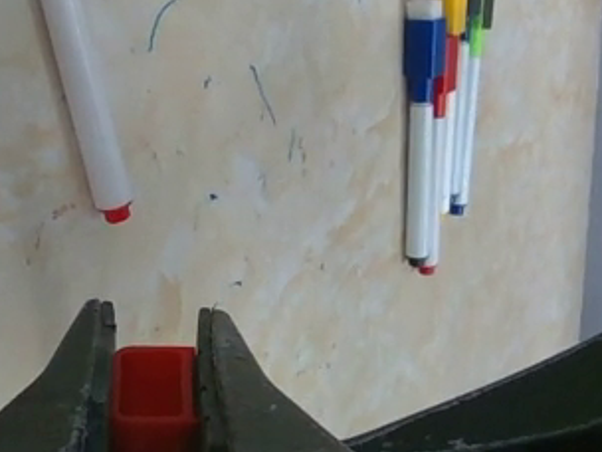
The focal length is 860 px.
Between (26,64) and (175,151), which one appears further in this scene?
(175,151)

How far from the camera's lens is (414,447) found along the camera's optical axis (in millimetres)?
149

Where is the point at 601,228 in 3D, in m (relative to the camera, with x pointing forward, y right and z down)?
(0.656, 0.211, 0.002)

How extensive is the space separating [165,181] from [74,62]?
5.3cm

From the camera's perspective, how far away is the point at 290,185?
302 mm

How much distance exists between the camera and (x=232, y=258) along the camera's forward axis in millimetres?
279

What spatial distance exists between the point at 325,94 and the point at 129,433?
218 mm

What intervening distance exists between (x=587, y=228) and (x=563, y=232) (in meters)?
0.056

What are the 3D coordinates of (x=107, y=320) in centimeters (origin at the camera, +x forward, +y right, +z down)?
(12.8, -3.0, 1.4)

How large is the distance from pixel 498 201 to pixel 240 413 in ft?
1.306

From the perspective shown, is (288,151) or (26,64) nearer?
(26,64)

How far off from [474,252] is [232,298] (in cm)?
20.7

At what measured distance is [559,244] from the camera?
581 mm

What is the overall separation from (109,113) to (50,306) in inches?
2.04

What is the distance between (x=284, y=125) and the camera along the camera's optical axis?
293 millimetres

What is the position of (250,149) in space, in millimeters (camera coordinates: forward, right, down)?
(278, -17, -25)

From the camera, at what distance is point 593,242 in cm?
66.1

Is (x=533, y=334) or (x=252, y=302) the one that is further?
(x=533, y=334)

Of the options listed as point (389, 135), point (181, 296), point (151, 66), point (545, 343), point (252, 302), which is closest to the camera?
point (151, 66)

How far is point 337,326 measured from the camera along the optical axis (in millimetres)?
347

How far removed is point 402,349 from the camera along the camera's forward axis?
15.93 inches

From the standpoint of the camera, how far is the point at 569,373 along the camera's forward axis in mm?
149

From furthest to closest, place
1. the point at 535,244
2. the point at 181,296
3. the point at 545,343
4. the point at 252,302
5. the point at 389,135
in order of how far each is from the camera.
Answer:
1. the point at 545,343
2. the point at 535,244
3. the point at 389,135
4. the point at 252,302
5. the point at 181,296
